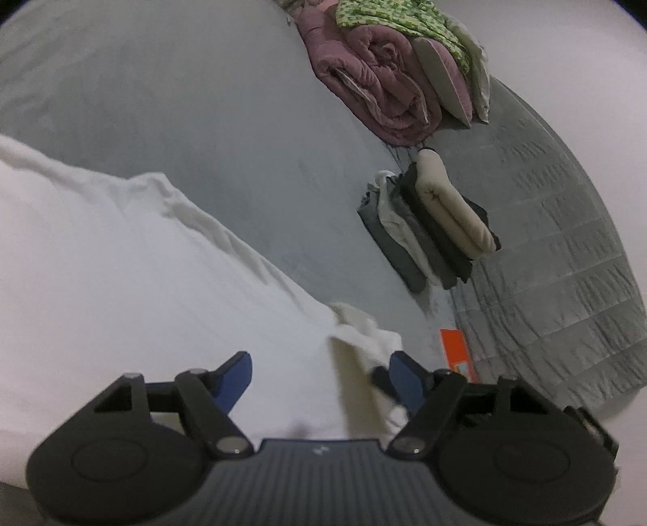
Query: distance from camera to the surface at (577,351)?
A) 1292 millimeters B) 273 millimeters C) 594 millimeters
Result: C
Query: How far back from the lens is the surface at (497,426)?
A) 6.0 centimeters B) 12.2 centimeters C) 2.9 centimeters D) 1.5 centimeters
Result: A
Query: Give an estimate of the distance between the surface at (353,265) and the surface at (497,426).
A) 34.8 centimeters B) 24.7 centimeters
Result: A
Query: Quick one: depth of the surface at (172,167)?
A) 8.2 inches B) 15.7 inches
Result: A
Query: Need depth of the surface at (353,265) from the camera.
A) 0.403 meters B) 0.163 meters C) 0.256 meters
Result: A
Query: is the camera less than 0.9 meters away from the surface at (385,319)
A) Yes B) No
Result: A
